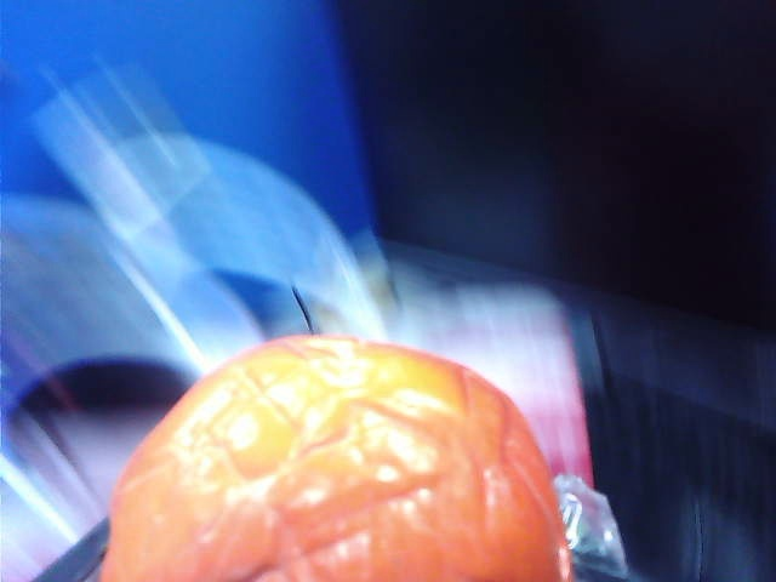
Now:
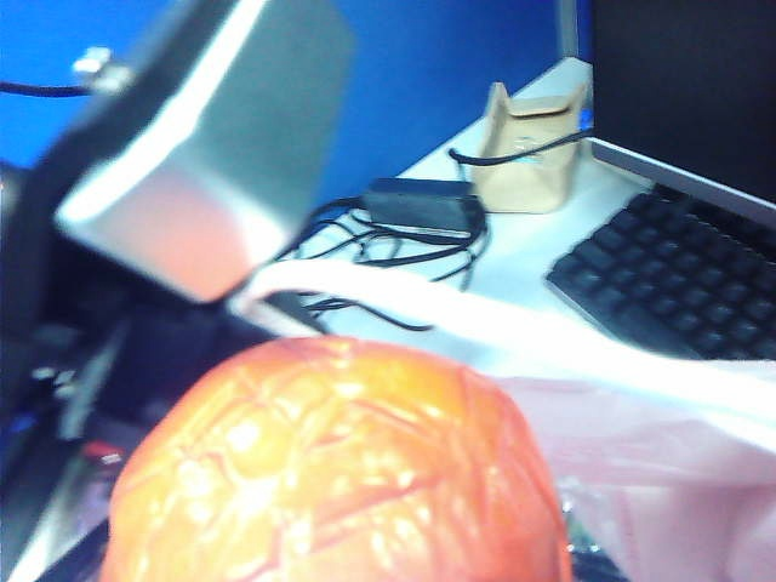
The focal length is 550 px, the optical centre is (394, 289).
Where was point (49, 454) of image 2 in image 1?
out of view
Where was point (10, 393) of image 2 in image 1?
out of view
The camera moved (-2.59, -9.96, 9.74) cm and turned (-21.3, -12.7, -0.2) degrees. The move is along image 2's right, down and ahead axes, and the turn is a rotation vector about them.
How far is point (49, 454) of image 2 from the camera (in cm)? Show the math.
Match in image 1: out of view, so can't triangulate
Depth by eye ≈ 12.2 cm
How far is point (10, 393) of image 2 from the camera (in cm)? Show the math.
Match in image 1: out of view, so can't triangulate
Depth by eye ≈ 11.9 cm
